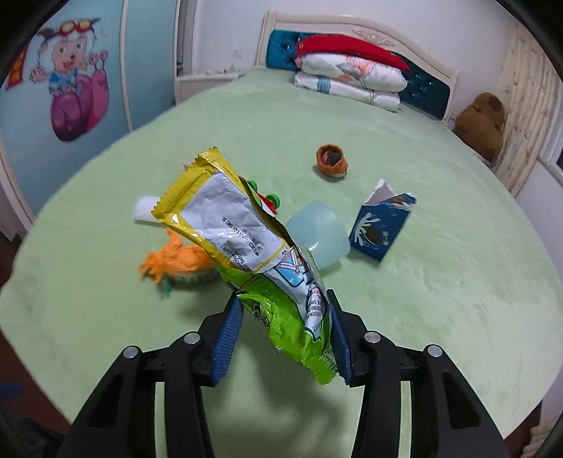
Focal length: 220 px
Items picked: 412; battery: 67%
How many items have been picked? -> 412 items
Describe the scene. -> A black gripper holds a crumpled green, white and yellow wrapper over a bed with a pale green cover. Several small items lie on the bed behind it, including an orange one and a dark blue one. Folded bedding is stacked at the headboard, and a brown stuffed toy sits off to the right.
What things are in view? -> A crumpled wrapper in a black gripper, several small items, a bed, folded bedding, a brown stuffed toy, a curtain and a cartoon picture are in view.
Which sits further from the lens, the green bed @ (x=421, y=299) or pixel (x=321, y=186)? -> Pixel (x=321, y=186), I'd say.
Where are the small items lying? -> They are on a bed with a pale green cover, in a bedroom.
Which one is less deep in the scene, the snack wrapper @ (x=246, y=225) or pixel (x=363, y=192)? -> I'd say the snack wrapper @ (x=246, y=225).
